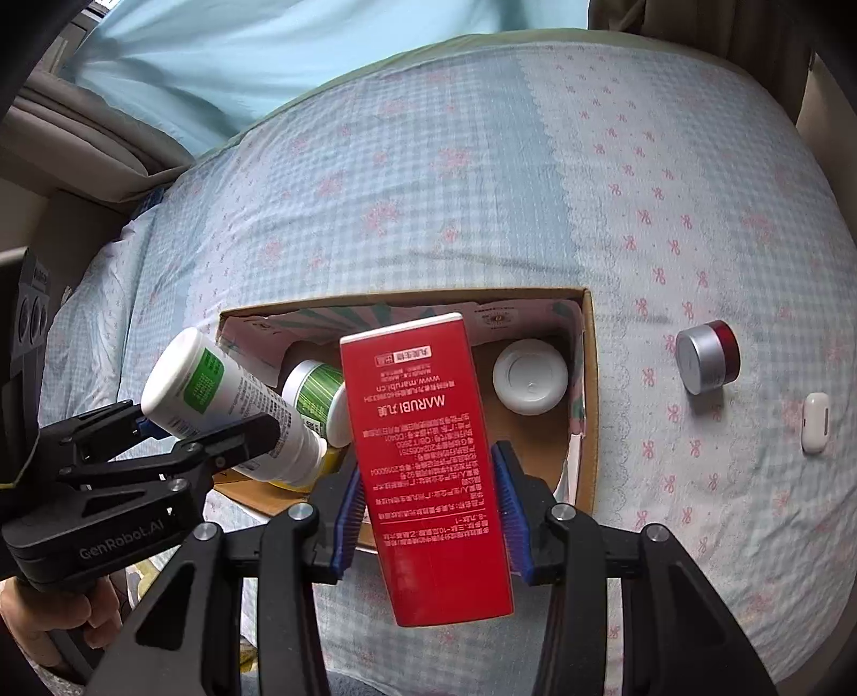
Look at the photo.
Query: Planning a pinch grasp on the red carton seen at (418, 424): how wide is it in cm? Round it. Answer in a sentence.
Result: It measures about 4 cm.
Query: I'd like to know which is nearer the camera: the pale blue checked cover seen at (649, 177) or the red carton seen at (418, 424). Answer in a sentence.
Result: That's the red carton.
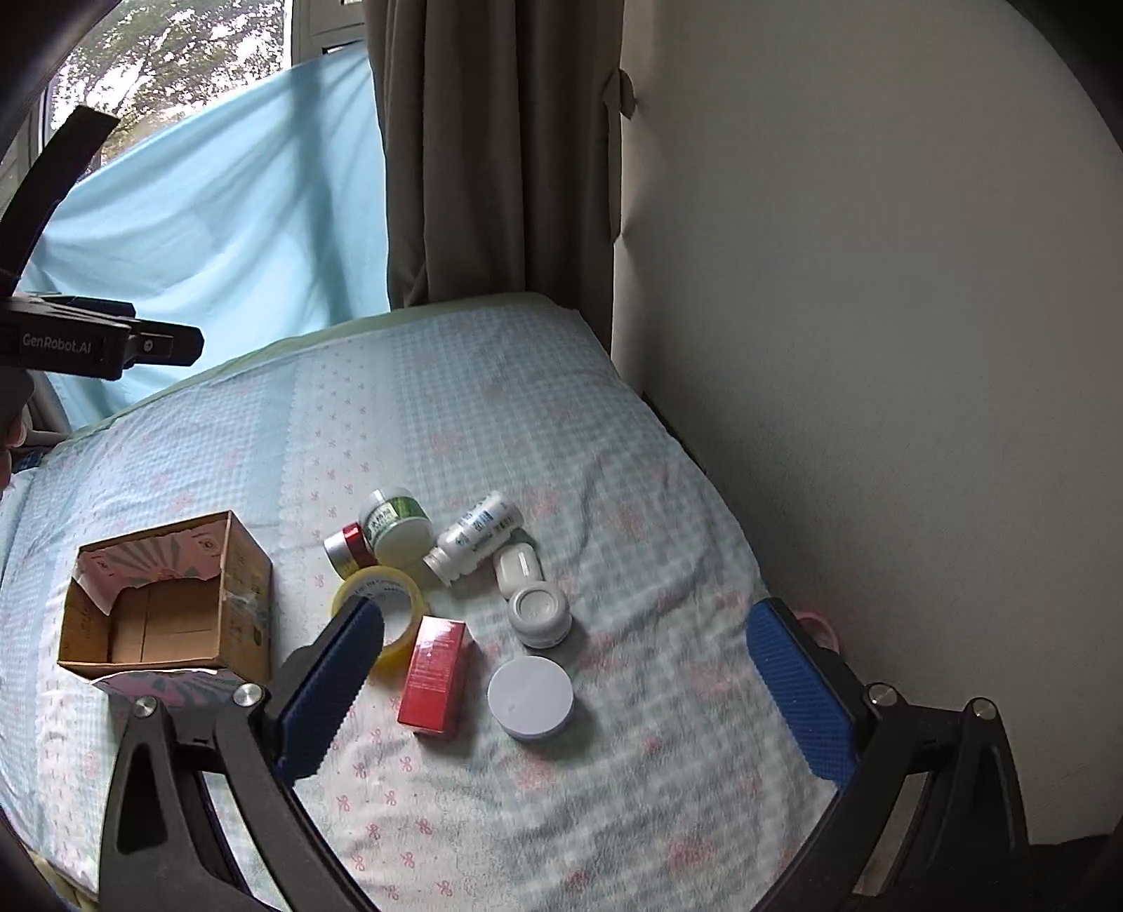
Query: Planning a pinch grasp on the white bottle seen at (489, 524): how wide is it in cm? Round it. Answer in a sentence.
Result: It measures about 5 cm.
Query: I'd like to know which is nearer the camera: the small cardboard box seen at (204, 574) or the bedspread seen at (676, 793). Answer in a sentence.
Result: That's the bedspread.
